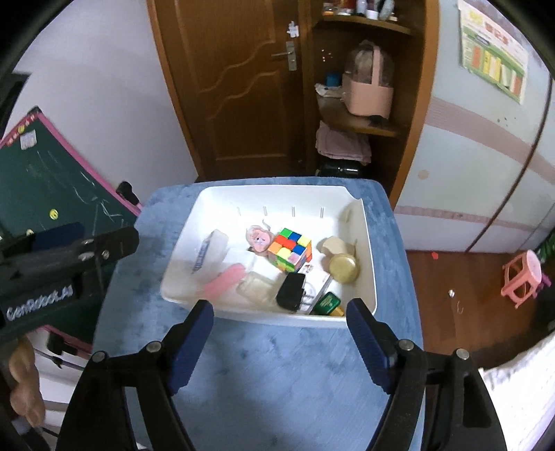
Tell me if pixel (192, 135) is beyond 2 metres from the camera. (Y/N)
N

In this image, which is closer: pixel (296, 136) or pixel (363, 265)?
pixel (363, 265)

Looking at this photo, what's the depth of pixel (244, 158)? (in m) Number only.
1.439

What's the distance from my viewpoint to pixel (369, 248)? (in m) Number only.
0.295

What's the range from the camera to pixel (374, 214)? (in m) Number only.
0.439

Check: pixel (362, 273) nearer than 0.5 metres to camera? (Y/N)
Y

